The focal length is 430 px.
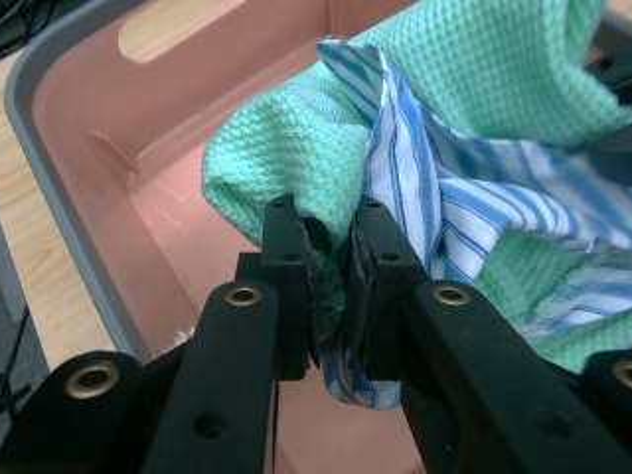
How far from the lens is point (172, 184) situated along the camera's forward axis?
25.0 cm

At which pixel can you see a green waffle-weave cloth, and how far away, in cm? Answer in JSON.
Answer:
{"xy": [484, 68], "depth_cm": 11.5}

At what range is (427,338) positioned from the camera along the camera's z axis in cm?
6.9

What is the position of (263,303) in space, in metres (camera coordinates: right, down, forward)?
(-0.009, 0.011, 0.073)

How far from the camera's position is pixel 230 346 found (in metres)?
0.063

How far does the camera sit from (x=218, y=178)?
11.3 cm

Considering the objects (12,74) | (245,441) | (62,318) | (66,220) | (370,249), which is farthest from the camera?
(62,318)

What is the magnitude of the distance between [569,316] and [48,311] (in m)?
0.247

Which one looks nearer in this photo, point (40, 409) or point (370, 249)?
point (40, 409)

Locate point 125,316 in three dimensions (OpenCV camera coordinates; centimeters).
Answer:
(-6.1, 2.6, 13.4)

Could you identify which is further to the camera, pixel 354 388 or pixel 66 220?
pixel 66 220

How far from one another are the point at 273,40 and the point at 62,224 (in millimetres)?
176

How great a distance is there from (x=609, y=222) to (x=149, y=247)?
0.633 ft

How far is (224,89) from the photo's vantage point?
0.872 ft

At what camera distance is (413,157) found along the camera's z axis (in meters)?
0.110

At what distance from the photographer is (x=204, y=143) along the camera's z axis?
258 millimetres

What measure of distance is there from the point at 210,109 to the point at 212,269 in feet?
0.350

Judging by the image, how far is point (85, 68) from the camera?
20.5cm
